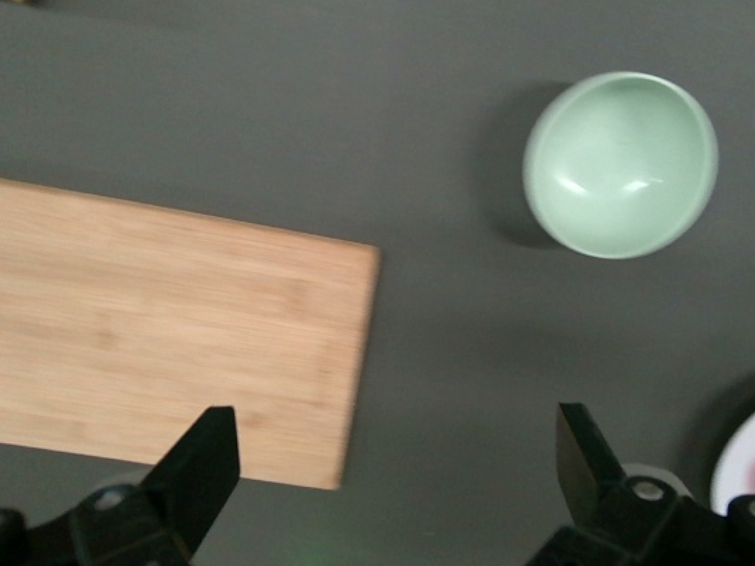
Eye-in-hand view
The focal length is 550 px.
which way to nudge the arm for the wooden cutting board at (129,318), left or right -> Left.
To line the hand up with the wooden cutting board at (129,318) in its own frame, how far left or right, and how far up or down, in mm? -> Move the gripper 246 mm left and 35 mm down.
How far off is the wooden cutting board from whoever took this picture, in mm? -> Estimated at 457 mm.
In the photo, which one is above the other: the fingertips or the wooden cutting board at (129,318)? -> In the photo, the wooden cutting board at (129,318) is above the fingertips.
